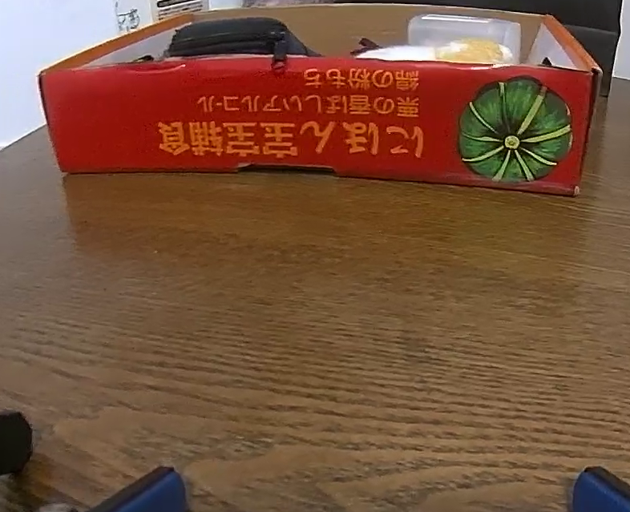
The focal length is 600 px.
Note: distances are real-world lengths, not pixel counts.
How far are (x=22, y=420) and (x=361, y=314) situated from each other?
12.5cm

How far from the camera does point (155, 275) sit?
25.6cm

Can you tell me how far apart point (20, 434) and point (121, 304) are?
0.09m

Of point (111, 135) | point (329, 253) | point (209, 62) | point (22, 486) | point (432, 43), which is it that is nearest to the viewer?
point (22, 486)

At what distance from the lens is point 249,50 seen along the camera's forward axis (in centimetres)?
30.8

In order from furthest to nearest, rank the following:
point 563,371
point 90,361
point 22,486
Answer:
point 90,361, point 563,371, point 22,486

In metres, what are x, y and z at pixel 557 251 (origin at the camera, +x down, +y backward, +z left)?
(-0.004, -0.253, -0.108)

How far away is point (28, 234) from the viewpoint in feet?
1.01

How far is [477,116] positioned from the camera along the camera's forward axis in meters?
0.29

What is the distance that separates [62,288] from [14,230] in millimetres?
89

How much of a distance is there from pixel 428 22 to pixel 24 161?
0.33 m

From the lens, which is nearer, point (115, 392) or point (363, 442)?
point (363, 442)

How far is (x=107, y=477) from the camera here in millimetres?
161

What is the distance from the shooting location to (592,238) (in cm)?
26.3

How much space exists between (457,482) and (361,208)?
0.551ft

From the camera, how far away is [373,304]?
226 mm

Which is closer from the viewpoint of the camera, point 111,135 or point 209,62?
point 209,62

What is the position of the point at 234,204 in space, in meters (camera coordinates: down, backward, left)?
(-0.027, -0.309, 0.042)

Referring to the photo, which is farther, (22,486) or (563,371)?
(563,371)

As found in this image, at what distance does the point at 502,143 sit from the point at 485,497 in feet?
0.65

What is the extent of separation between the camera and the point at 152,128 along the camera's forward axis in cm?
34.0

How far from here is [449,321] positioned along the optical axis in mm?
214

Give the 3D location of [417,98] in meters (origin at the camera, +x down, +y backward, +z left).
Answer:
(-0.080, -0.290, -0.050)
